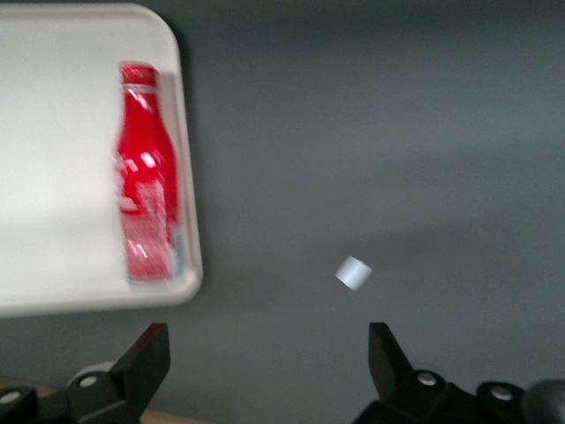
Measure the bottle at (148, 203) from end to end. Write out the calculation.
True size ≈ 18.6 cm
Edge pixels: (136, 62), (155, 282)
Size in pixels = √((155 − 136)² + (282 − 62)²) = 221 px
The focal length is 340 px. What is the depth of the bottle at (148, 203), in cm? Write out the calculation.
Depth = focal length × true size / size in pixels = 340 × 18.6 / 221 = 28.6 cm
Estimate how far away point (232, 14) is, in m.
0.301
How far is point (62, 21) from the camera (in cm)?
29.2
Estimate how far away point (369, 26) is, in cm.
31.3
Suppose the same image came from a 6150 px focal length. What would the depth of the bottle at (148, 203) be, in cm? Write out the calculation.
Depth = focal length × true size / size in pixels = 6150 × 18.6 / 221 = 517.6 cm
